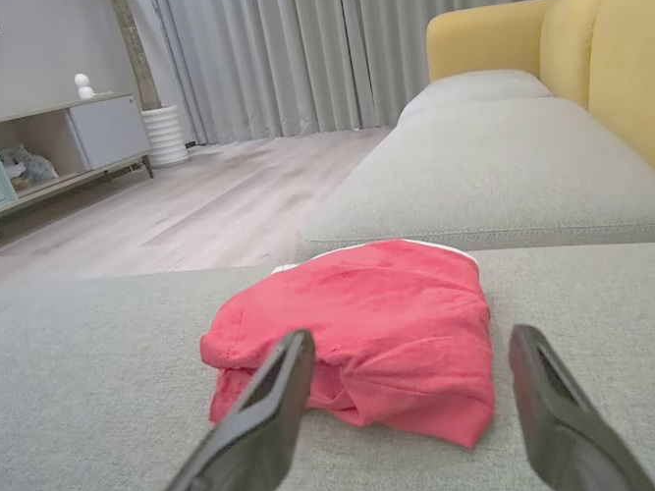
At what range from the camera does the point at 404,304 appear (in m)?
0.28

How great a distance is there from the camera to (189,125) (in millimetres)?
4196

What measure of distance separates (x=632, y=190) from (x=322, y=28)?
133.23 inches

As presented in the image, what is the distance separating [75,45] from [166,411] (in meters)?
3.45

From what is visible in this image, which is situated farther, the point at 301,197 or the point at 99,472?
the point at 301,197

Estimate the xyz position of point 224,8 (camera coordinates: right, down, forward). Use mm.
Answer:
(-708, -1670, 3794)

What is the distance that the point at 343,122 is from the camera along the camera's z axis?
12.545 ft

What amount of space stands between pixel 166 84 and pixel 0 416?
156.00 inches

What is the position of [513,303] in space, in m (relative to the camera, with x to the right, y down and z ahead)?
(0.137, 0.043, 0.342)

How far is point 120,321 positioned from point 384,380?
0.29 meters

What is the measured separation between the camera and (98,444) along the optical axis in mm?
291

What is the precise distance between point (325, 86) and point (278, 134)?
528 millimetres

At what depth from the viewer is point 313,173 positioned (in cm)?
262.0

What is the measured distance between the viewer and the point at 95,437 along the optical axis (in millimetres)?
296

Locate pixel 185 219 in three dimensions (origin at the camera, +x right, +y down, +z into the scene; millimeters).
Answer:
(-595, -103, 2212)

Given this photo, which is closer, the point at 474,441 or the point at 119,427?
the point at 474,441

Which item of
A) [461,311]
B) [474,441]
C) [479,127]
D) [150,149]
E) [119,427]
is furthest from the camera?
[150,149]

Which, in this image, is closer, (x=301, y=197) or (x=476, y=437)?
(x=476, y=437)

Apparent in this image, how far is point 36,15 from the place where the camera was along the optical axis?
3.00 meters

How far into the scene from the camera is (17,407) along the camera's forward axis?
345 millimetres

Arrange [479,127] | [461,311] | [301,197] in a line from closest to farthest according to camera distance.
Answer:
[461,311] < [479,127] < [301,197]

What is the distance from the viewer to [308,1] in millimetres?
3609

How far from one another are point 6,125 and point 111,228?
959 millimetres
